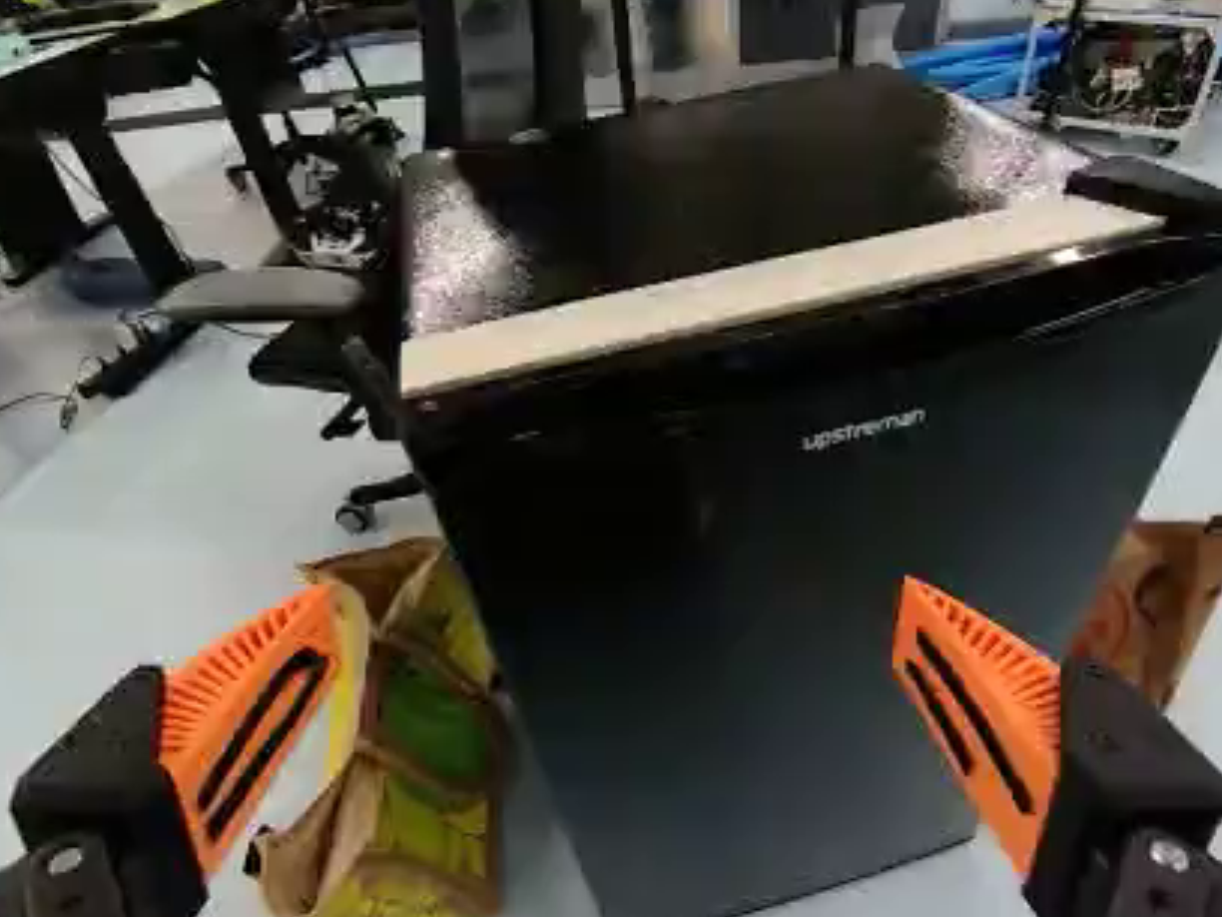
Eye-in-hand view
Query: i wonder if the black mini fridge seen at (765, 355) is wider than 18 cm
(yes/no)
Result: yes
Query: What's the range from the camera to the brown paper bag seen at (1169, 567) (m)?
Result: 0.821 m
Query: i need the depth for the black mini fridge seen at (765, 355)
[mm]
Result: 353 mm
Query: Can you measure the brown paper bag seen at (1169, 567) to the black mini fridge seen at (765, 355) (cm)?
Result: 76.1 cm
